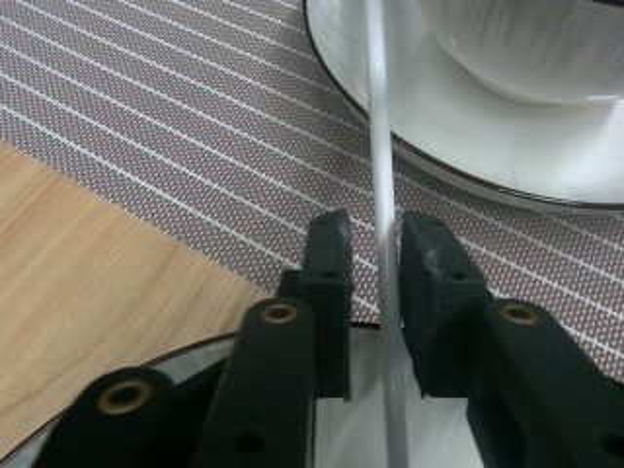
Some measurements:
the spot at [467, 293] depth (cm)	7.5
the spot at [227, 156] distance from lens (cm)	16.9
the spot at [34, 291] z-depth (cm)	14.8
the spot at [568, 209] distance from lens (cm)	12.0
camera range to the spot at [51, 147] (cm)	17.4
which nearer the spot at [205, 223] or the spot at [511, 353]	spot at [511, 353]
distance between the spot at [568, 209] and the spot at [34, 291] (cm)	17.4
